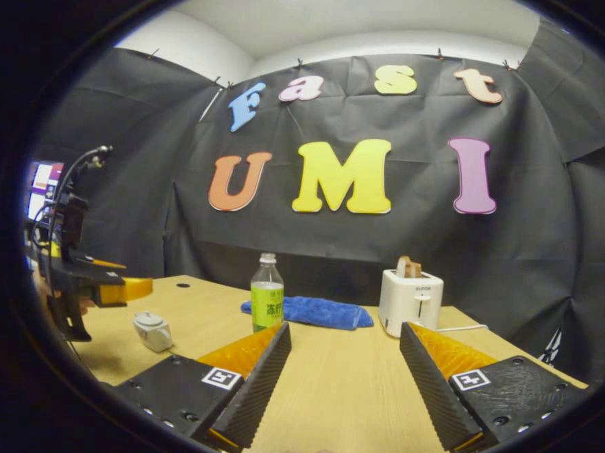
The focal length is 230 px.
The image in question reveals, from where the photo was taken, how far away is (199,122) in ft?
3.997

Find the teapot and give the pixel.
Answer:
[152,329]

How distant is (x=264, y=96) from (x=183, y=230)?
3.181ft

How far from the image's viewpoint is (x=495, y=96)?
1.580 feet

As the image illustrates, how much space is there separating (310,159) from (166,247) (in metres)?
0.959

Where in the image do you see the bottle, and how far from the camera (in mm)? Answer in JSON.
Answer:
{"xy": [267, 296], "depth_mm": 375}

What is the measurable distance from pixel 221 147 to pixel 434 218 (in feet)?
3.670

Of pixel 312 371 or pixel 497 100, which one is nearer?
pixel 312 371

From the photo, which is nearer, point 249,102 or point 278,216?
point 278,216

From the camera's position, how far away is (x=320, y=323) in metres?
0.518

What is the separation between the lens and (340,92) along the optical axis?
86.1 centimetres

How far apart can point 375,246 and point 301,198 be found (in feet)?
1.136

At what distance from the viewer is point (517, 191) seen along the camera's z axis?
44.3 centimetres

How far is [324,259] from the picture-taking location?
29.65 inches

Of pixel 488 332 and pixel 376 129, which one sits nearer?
pixel 488 332

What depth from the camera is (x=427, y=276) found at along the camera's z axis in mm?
469

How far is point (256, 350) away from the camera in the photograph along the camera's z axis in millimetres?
108

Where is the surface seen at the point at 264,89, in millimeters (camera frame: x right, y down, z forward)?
(-296, -940, 1079)

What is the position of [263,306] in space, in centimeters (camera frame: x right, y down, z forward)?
(-7.8, 16.5, 37.4)
